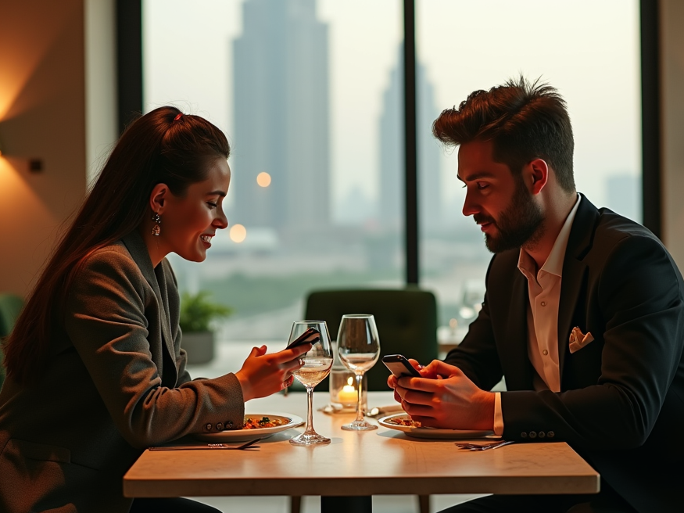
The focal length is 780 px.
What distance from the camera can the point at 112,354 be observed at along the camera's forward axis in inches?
60.2

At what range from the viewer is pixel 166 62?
4681 millimetres

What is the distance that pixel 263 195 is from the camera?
15.2 ft

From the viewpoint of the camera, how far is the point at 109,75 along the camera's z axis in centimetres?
457

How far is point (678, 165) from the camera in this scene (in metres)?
4.15

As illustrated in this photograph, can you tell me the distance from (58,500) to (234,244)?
10.2ft

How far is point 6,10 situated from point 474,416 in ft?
12.5

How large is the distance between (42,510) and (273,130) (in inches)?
129

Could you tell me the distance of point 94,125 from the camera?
4.36 m

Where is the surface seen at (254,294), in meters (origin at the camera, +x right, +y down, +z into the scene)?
(-0.52, 0.22, 4.65)

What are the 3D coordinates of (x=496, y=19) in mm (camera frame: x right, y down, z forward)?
(883, -1350, 4450)

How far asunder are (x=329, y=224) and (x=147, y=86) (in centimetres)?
138

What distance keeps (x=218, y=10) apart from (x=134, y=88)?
0.68 m

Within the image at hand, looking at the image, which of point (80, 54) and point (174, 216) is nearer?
point (174, 216)

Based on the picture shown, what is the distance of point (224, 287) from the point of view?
15.3 ft

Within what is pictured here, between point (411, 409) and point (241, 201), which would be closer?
point (411, 409)

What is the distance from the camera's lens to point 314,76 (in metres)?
4.58

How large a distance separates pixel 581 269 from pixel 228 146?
0.88 m

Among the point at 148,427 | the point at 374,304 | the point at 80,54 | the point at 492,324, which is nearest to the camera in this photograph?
the point at 148,427

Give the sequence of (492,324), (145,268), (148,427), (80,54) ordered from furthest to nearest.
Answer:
(80,54)
(492,324)
(145,268)
(148,427)

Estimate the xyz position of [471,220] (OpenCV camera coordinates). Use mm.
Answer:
(740, -207, 4462)

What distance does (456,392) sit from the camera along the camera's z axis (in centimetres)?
158

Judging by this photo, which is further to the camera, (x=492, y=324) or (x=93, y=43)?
(x=93, y=43)
